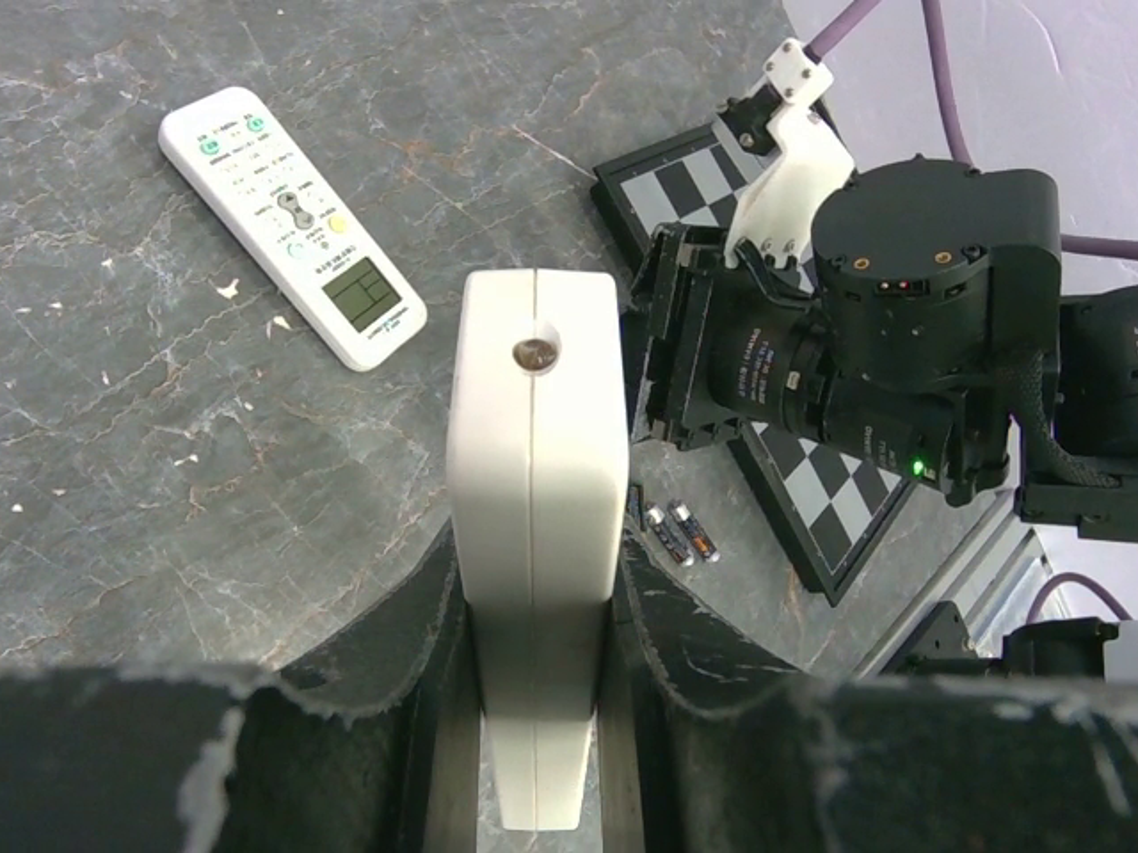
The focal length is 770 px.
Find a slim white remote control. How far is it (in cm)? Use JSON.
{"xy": [232, 150], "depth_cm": 32.1}
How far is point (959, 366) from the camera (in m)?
0.247
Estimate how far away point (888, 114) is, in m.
0.706
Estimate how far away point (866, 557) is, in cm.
52.8
